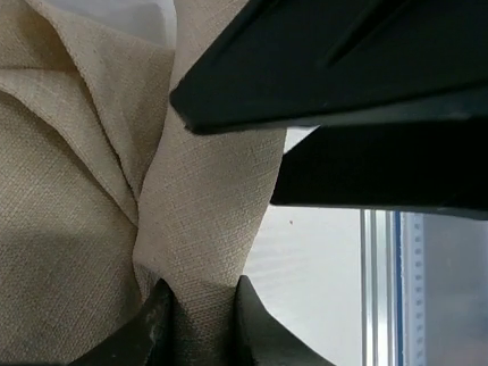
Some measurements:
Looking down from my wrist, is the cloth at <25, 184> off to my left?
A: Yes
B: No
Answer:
A
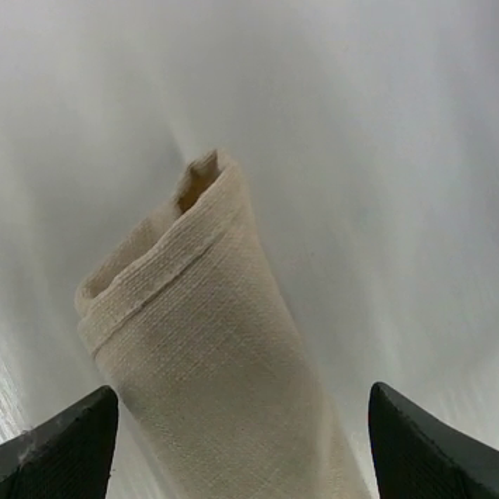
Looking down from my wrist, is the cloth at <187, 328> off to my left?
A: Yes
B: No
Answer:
A
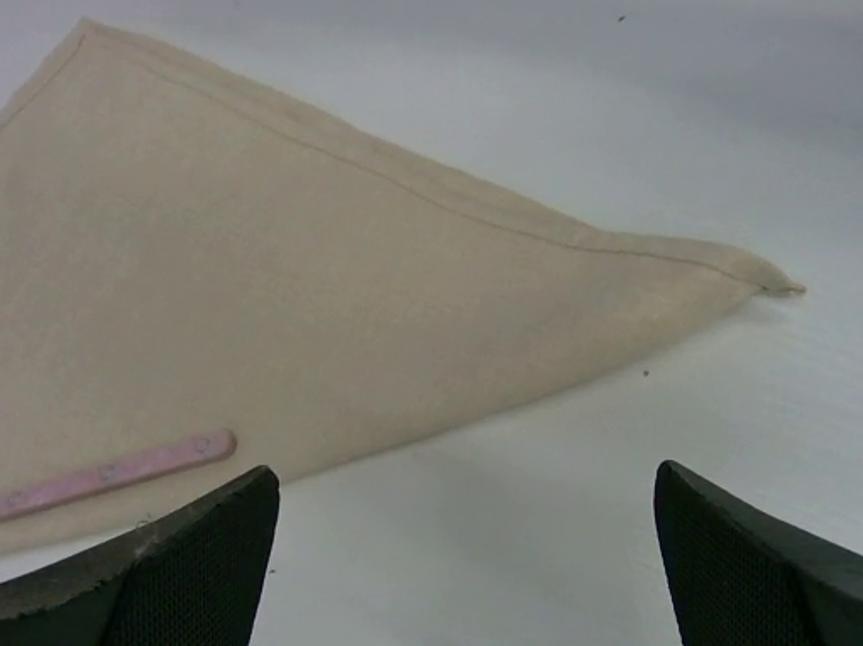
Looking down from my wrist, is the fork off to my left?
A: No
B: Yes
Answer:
B
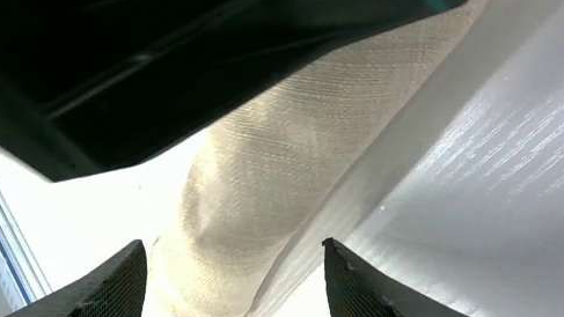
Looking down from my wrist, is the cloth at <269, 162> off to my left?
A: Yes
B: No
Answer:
B
